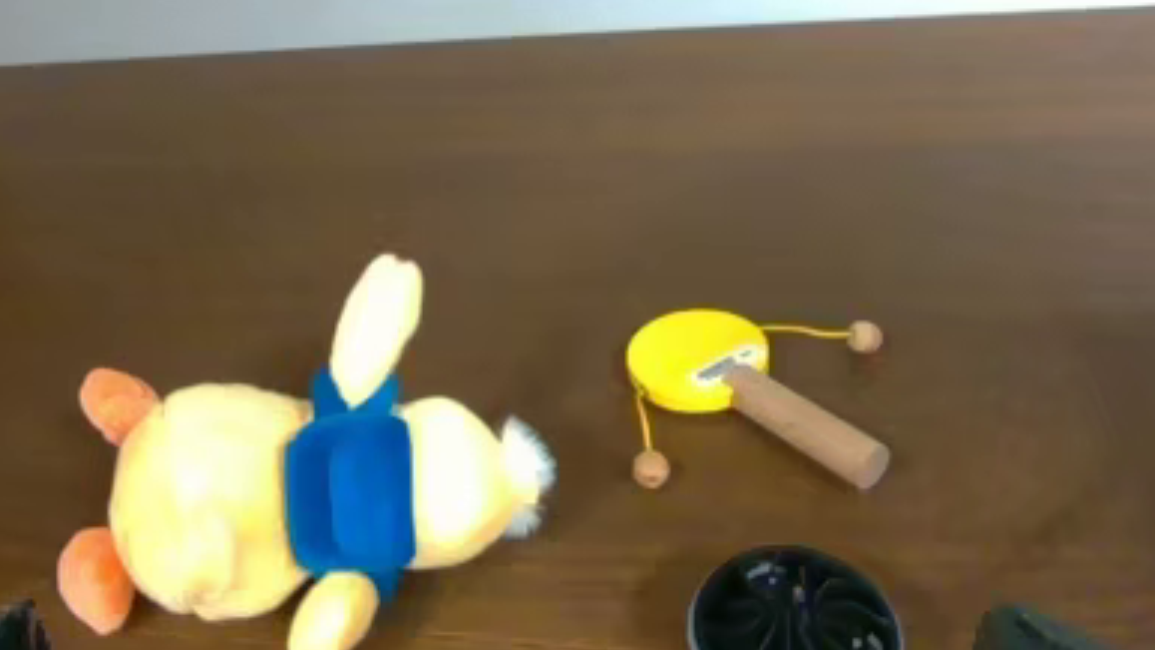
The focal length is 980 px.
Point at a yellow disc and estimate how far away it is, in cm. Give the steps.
Position in the image: (686, 342)
Opposite edges: (626, 360), (767, 360)
Size in the image = 767 − 626 = 141 px
Actual size ≈ 4.9 cm
Depth = focal length × actual size ÷ size in the image = 980 × 4.9 ÷ 141 = 34.1 cm
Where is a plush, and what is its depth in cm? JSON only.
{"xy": [342, 489], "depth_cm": 26.1}
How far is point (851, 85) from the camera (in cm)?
51.9
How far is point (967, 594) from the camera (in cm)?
26.8
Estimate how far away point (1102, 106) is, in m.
0.469
